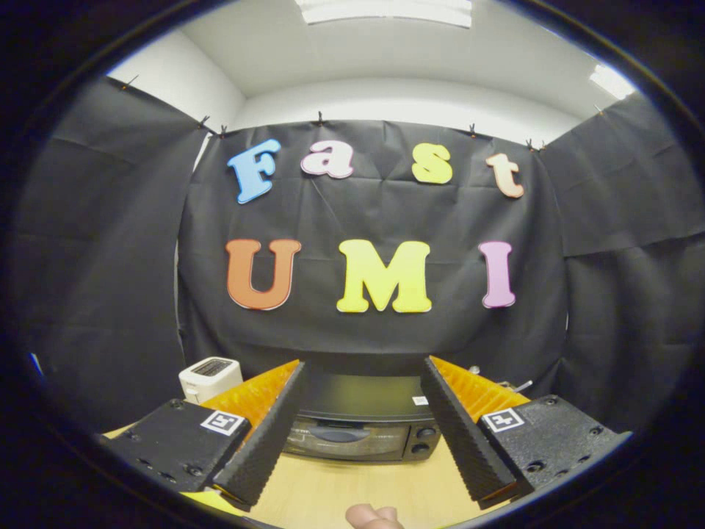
Camera-wise, the small white box near (208, 378) or the point at (319, 304), which is closer? Tell me briefly.
Answer: the small white box near (208, 378)
Distance between the toaster oven near (358, 427) and the small white box near (208, 378) please
No need to be exact. Tell me briefly.
Answer: It comes to 16 in.
Give me the direct distance from the point at (461, 255) to the point at (319, 304). No need to be exact. Tell me briefly.
Answer: Somewhere around 23 in.
distance camera the toaster oven near (358, 427)
No need to be exact. Tell me briefly.
Answer: It's roughly 13 in from the lens.
Tell me how far into the scene the point at (488, 234) sits, measured from the camera. No need to be exact. Tell me briefly.
Answer: About 34 in.
Along the viewing direction, how far away is the point at (466, 300)? No need to be exact. Tell me briefly.
Answer: About 32 in.
